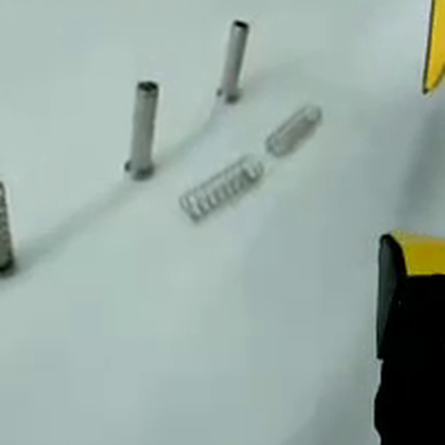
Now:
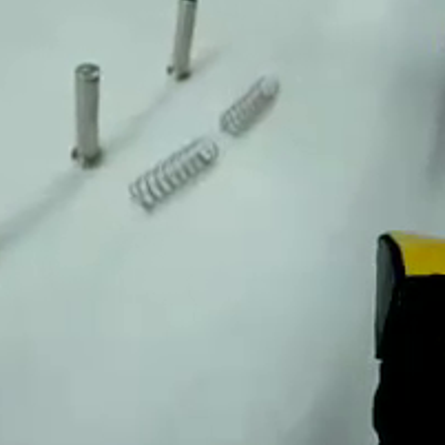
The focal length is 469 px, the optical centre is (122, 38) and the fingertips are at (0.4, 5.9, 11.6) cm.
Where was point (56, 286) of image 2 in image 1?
[103, 287]
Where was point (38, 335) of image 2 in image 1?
[83, 332]
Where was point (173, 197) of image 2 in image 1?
[219, 210]
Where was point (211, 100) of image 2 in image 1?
[258, 122]
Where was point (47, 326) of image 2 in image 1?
[92, 324]
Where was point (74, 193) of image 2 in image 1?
[125, 202]
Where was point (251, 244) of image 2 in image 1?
[290, 257]
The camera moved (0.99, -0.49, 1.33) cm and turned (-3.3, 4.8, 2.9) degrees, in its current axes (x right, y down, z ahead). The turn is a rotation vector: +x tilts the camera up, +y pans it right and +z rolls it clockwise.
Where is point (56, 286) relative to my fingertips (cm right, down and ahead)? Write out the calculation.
Same point in image 1: (103, 287)
Lens distortion: significant, but it mostly cancels in the depth
Without the rotation = (103, 287) rotated by (3.3, -4.8, -2.9) degrees = (76, 256)
Disparity in y = 256 - 286 = -30 px
Pixels from centre = 256 - 38 = 218 px
Depth = (focal length * move down - pixels from centre * move ahead) / disparity = (469 * (-0.49) - 218 * 1.33) / (-30) = (-229.81 - 289.94) / (-30) = -519.75 / (-30) = 17.3 cm
Right of the camera ~ -2.7 cm
Down from the camera ~ 10.3 cm
From the fingertips = (right, down, depth) - fingertips = (-2.7, 10.3, 17.3) - (0.4, 5.9, 11.6) = (-3.1, 4.4, 5.7) cm
Between the fingers? no
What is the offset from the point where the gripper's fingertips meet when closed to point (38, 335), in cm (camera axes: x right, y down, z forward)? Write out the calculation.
Same point in image 1: (83, 332)
Lens distortion: too large to triangulate
Depth by eye ~ 15.8 cm
Right of the camera ~ -3.4 cm
Down from the camera ~ 11.9 cm
From the fingertips = (right, down, depth) - fingertips = (-3.4, 11.9, 15.8) - (0.4, 5.9, 11.6) = (-3.8, 6.0, 4.2) cm
Between the fingers? no
